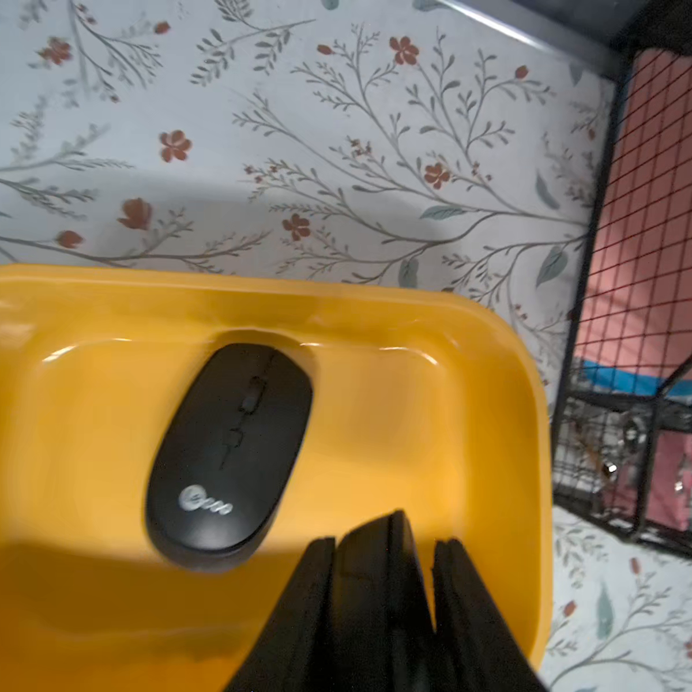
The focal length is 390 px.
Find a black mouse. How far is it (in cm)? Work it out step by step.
Position in the image: (231, 443)
Edges: (166, 432), (287, 480)
Apparent size = √((287 − 166)² + (480 − 432)²) = 130 px
True size ≈ 5.6 cm
Depth = focal length × true size / apparent size = 390 × 5.6 / 130 = 16.8 cm
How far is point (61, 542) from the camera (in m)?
0.18
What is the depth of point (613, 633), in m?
0.23
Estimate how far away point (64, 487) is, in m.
0.18
